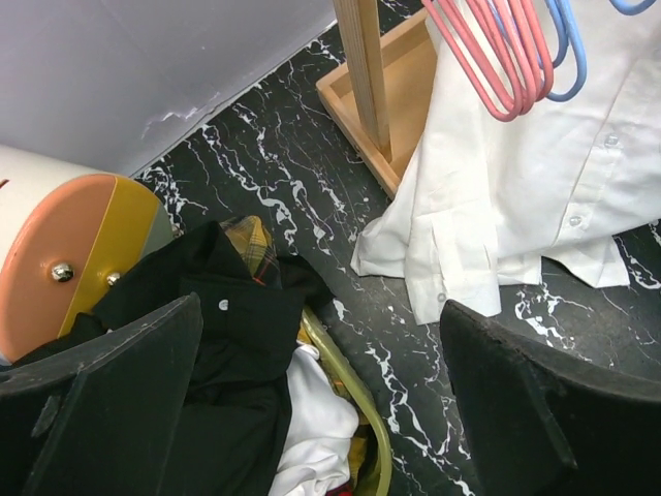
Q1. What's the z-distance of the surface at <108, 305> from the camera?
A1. 34.1 centimeters.

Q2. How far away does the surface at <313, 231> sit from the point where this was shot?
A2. 57.3 centimeters.

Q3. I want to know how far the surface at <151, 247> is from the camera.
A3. 52.1 centimeters.

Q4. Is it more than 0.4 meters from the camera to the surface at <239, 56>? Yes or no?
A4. Yes.

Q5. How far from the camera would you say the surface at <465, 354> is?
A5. 12.0 centimeters.

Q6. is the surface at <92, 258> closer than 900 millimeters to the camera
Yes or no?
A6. Yes.

